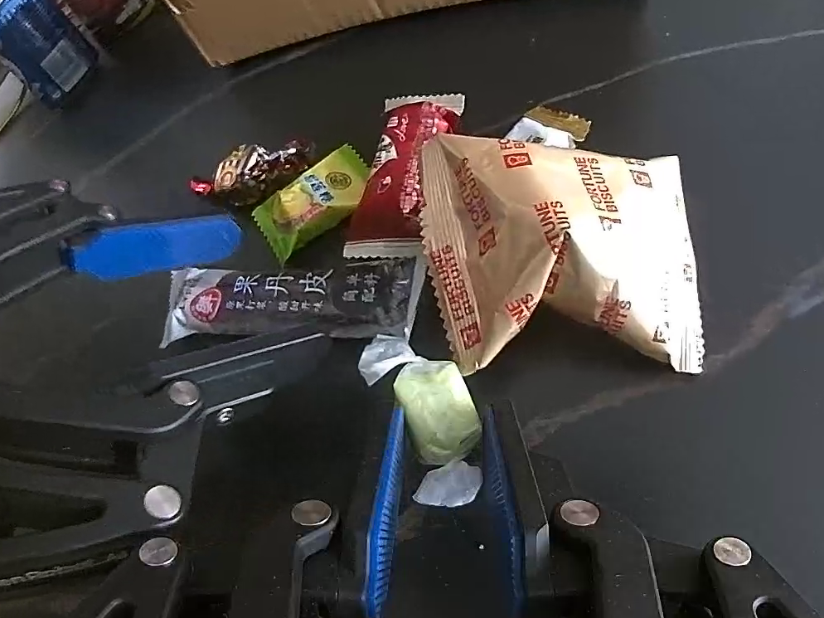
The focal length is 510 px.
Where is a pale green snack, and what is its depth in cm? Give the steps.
Position in the image: (433, 393)
Edge pixels: (418, 360), (457, 458)
Apparent size = √((457 - 418)² + (458 - 360)²) = 105 px
True size ≈ 2.7 cm
Depth = focal length · true size / apparent size = 510 · 2.7 / 105 = 13.1 cm
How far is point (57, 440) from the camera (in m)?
0.081
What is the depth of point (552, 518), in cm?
7.7
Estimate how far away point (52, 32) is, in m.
0.276
